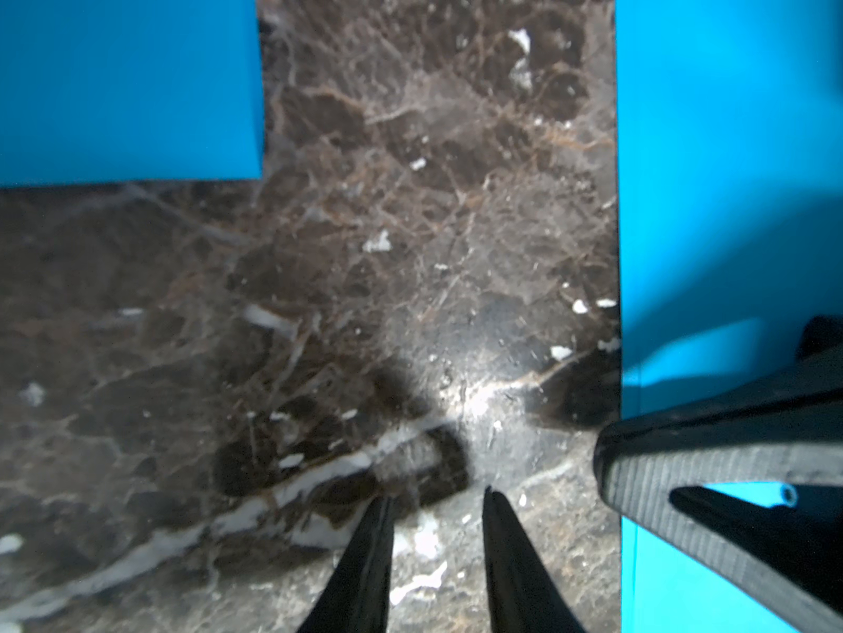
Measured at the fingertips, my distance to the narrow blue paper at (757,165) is 5 inches.
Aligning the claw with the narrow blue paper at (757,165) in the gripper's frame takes 4 inches to the right and 3 inches up.
